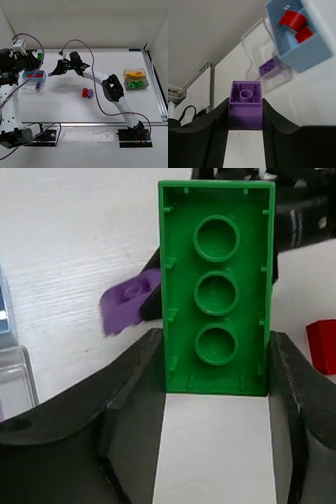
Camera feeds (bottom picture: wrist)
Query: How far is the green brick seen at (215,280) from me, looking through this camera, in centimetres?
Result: About 13.8 centimetres.
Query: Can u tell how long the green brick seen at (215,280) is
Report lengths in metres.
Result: About 0.066 metres.
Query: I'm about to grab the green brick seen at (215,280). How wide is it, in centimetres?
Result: About 3.3 centimetres.
